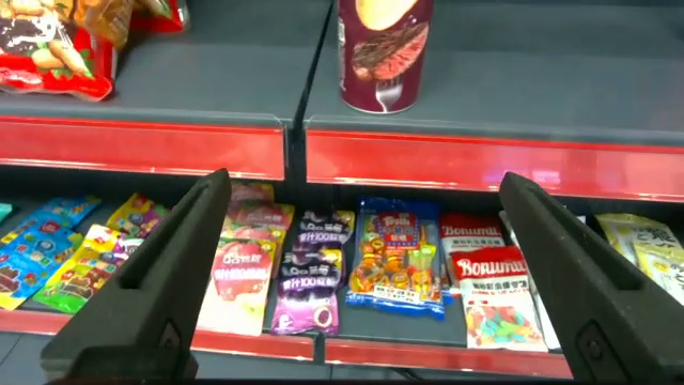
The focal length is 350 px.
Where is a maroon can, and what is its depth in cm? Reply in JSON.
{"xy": [386, 54], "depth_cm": 23.9}
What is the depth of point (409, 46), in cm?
23.7
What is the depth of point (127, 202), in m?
0.725
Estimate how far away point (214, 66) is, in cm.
33.0
